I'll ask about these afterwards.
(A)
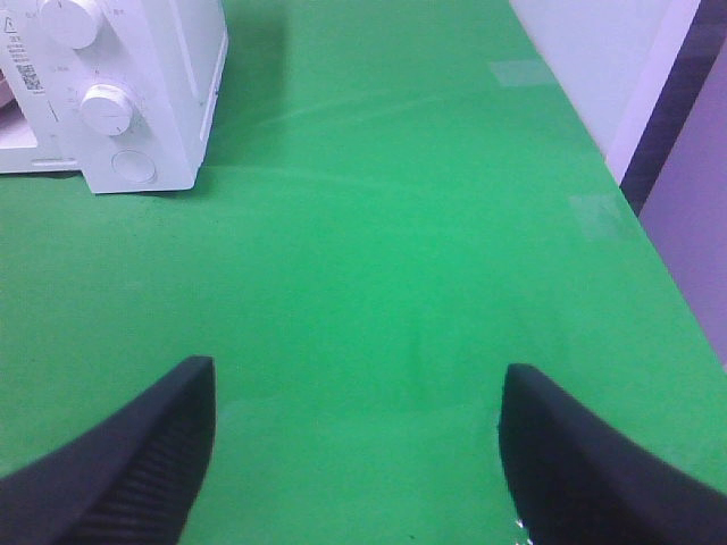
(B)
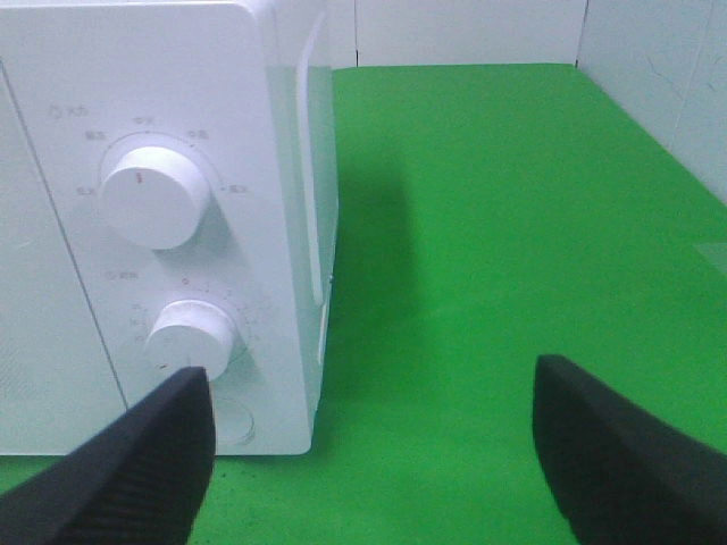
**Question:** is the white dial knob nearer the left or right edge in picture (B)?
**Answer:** left

